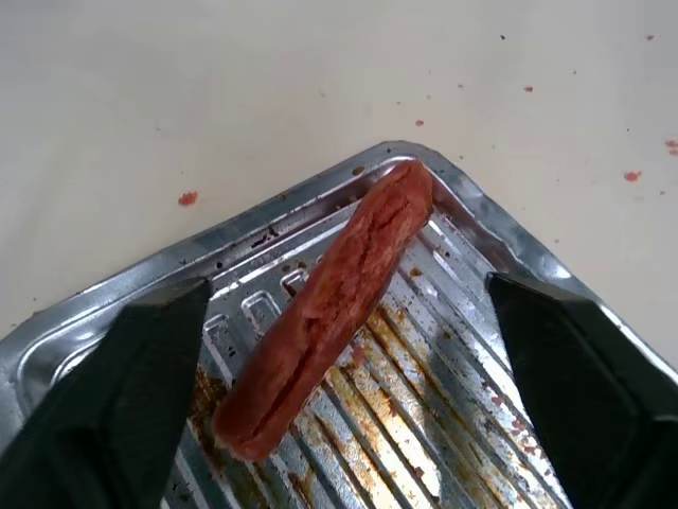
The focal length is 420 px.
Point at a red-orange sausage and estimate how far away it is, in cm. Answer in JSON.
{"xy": [304, 341], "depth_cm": 9.7}
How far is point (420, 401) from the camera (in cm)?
10.6
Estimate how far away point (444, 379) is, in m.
0.11
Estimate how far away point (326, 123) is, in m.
0.15
